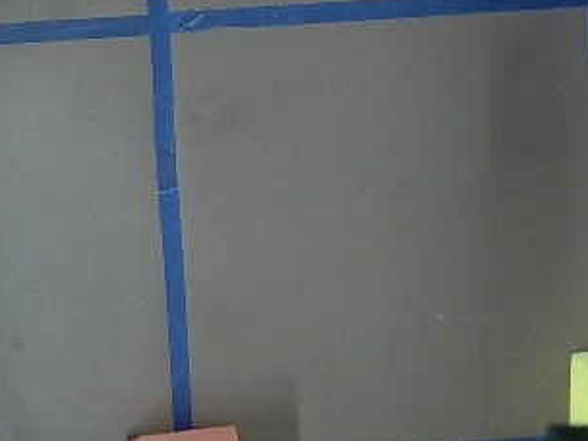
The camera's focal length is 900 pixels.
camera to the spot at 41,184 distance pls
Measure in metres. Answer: The depth is 0.440 metres.
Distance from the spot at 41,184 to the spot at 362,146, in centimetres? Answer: Close to 16.2 centimetres.
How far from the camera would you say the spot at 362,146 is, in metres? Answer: 0.457 metres, roughly.
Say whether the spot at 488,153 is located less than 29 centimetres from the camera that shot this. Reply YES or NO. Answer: NO
